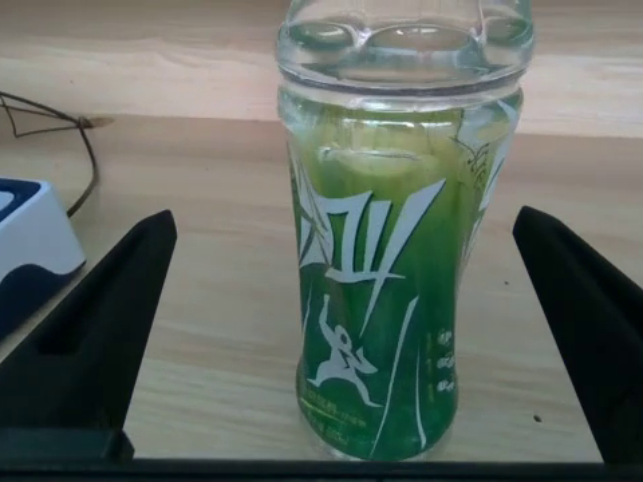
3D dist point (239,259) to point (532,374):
20 cm.
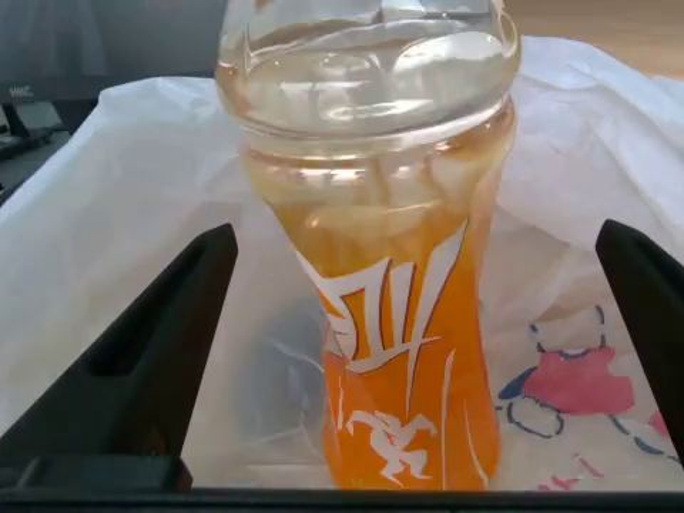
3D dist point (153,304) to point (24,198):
4 cm.
